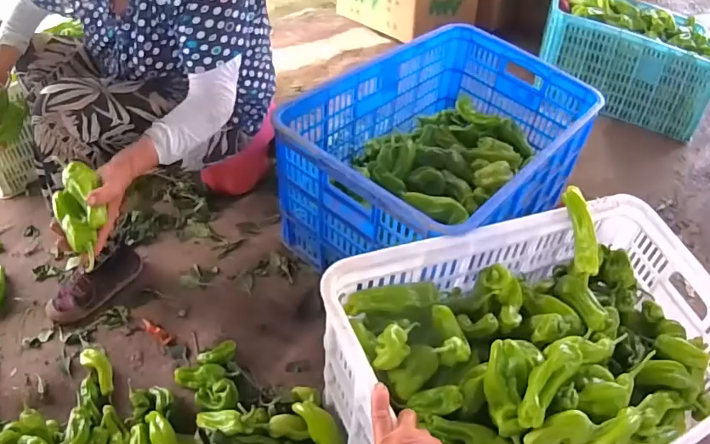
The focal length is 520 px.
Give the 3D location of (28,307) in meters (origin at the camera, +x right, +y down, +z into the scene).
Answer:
(-0.746, 0.170, 1.008)

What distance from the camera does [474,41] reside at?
3.860 ft

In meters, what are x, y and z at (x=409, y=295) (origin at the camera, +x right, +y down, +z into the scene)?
(0.076, 0.103, 0.725)

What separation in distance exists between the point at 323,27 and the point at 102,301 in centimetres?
138.3

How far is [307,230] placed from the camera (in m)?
1.011

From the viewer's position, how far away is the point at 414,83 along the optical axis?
121.3cm

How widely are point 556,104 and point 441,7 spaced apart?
77.9 centimetres

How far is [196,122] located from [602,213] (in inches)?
27.56

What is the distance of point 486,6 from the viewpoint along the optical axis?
189.6 centimetres

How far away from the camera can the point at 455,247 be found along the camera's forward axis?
0.736 m

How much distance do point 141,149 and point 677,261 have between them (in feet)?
2.934

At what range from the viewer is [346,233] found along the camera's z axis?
93.0cm

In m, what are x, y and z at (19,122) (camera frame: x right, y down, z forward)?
(-0.636, -0.200, 0.827)

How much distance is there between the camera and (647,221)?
80.9cm

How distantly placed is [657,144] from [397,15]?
0.974m

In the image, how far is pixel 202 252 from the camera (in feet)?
3.643

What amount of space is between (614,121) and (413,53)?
0.786 meters

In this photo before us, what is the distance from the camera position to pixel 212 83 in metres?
0.813
